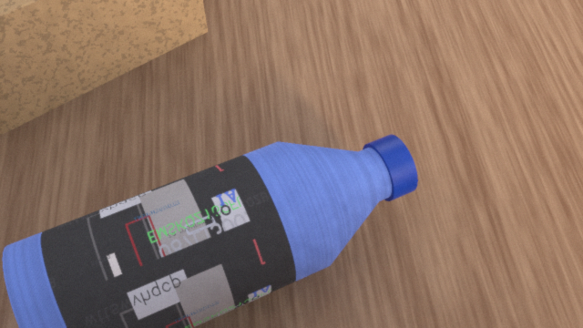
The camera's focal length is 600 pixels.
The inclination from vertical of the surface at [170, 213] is 86°.
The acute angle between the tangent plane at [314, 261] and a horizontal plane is 82°.
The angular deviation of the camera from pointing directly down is 35°.
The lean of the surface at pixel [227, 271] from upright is 36°.
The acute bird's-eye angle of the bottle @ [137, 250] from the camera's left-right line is 25°.
